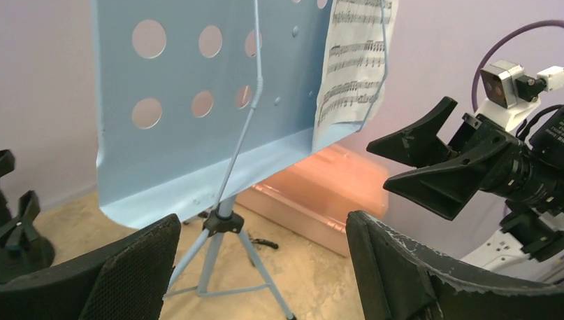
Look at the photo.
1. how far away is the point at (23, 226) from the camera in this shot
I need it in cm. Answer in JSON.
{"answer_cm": 39.2}
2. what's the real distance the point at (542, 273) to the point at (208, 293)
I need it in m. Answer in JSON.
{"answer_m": 0.715}
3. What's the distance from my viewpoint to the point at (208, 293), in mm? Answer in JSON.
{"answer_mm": 590}
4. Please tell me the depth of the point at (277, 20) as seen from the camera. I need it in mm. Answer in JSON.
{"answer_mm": 238}
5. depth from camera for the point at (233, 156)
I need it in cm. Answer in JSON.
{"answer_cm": 25.4}
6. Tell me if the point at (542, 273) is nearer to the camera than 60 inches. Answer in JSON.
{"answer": true}
